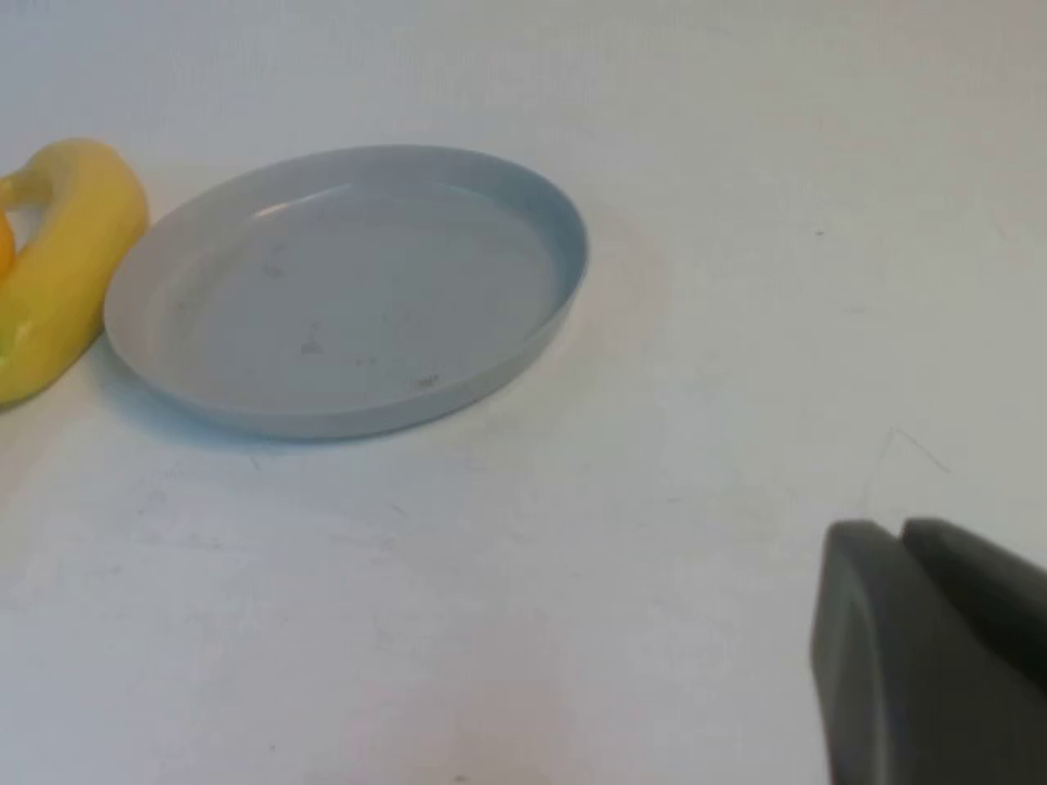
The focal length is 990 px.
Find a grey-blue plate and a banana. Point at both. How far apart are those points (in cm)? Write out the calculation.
Grey-blue plate: at (352, 287), depth ≈ 41.8 cm
Banana: at (58, 270), depth ≈ 39.5 cm
Offset across the image ≈ 11.2 cm
Depth offset = 41.8 - 39.5 = 2.3 cm
Distance = sqrt(offset across the image^2 + depth offset^2) = sqrt(11.2^2 + 2.3^2) = 11.4 cm
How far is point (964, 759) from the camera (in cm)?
6.9
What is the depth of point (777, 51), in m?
0.563
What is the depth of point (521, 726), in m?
0.261
